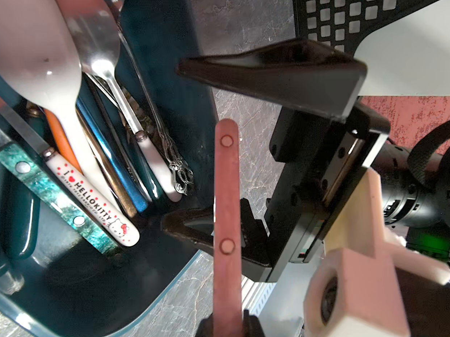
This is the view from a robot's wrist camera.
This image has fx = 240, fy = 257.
> To keep clear of the white printed handle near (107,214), should the operator jog the gripper to the left or right, as seen in the camera image?
A. right B. left
A
> Starting from the middle of the photo, should the arm slide left or right to avoid the white printed handle?
A. left B. right
B
